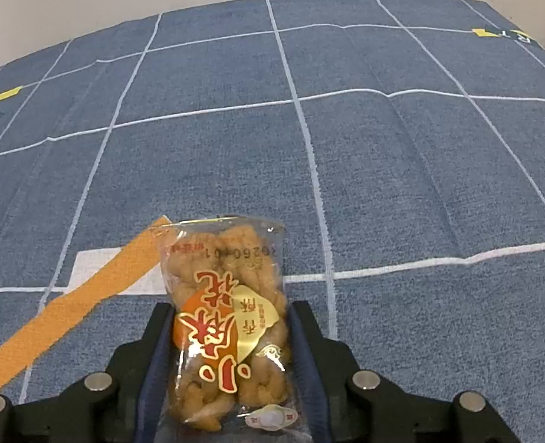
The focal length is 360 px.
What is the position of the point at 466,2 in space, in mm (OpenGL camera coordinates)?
(254, 270, -348)

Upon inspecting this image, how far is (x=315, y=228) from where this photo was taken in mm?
156

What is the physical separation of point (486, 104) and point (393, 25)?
0.140 m

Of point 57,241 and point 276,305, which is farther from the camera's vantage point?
point 57,241

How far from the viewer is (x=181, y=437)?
0.308 ft

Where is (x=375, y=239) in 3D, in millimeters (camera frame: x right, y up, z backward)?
(44, -7, -149)

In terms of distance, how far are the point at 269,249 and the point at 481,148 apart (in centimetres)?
14.1

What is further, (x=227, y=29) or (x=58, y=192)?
(x=227, y=29)

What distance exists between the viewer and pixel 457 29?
292 mm

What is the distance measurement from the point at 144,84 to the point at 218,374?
9.28 inches

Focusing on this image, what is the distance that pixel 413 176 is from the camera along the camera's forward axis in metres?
0.171

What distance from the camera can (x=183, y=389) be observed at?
0.319ft

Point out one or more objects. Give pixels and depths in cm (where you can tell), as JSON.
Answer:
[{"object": "counter", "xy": [413, 192], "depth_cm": 16.4}, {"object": "clear fried-twist bag", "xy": [227, 333]}]

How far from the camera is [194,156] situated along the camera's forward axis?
194 millimetres

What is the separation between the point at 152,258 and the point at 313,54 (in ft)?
0.661

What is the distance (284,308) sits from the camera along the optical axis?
0.116 m

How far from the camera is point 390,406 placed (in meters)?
0.069

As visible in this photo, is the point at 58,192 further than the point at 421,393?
Yes
